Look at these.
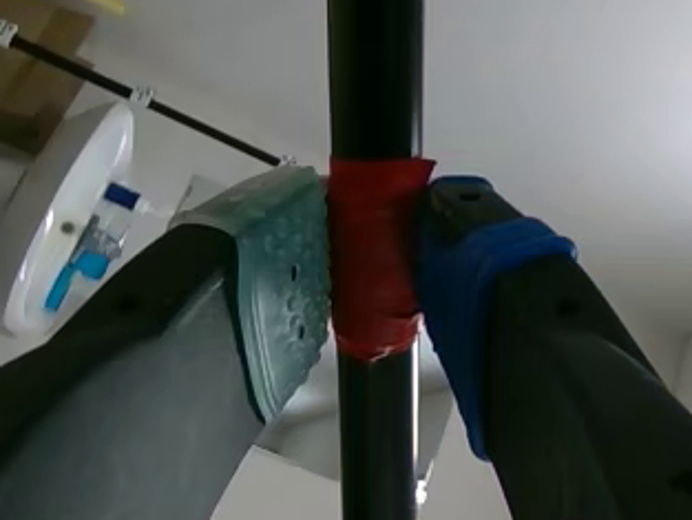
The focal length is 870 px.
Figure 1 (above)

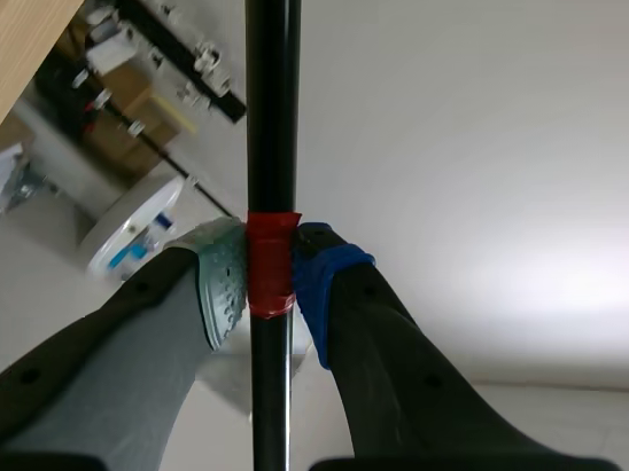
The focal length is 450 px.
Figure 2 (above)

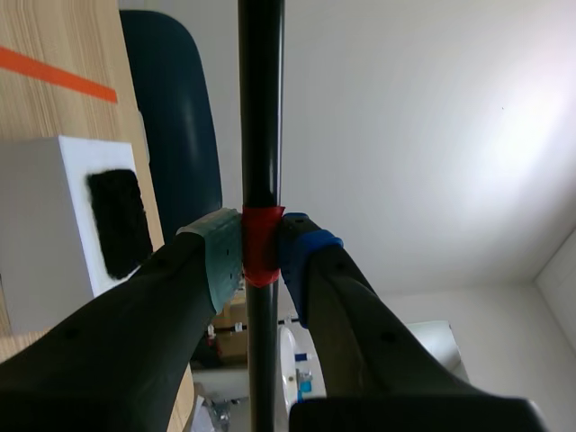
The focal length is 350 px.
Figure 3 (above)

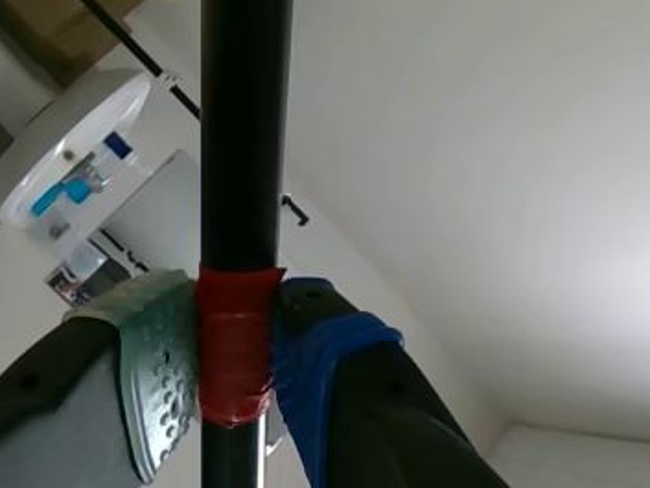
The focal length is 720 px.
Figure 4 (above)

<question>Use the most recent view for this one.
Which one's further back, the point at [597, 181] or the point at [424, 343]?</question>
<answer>The point at [424, 343]</answer>
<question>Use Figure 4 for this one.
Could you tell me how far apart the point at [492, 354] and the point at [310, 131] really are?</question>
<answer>3.3 feet</answer>
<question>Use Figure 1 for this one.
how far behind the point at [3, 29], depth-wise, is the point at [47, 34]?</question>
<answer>2.0 feet</answer>
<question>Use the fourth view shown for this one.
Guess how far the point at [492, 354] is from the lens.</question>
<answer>8.2 feet</answer>
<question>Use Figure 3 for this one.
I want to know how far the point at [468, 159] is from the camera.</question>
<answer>5.4 feet</answer>
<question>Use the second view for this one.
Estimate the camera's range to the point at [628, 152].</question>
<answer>3.7 feet</answer>
